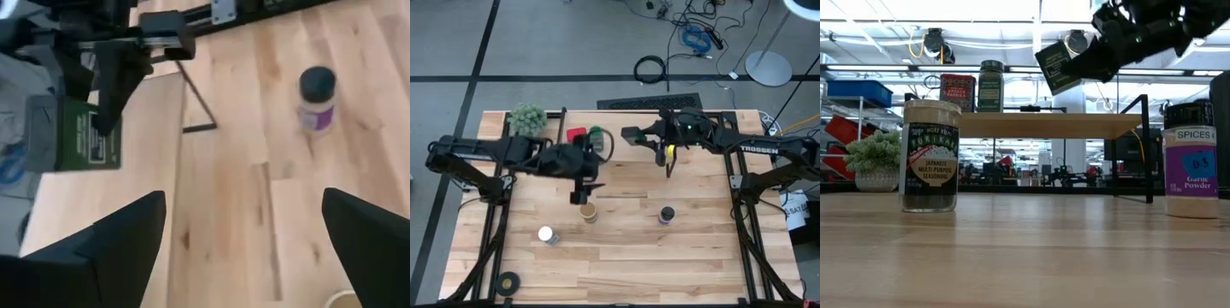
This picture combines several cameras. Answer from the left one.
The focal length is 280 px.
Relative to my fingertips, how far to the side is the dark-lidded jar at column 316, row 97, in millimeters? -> Roughly 109 millimeters right.
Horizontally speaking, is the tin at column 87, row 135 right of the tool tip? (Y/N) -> N
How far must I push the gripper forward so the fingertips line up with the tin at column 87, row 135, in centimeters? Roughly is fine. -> The tin at column 87, row 135: 12 centimeters.
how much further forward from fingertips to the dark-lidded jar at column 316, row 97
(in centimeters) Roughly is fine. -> It's 26 centimeters.
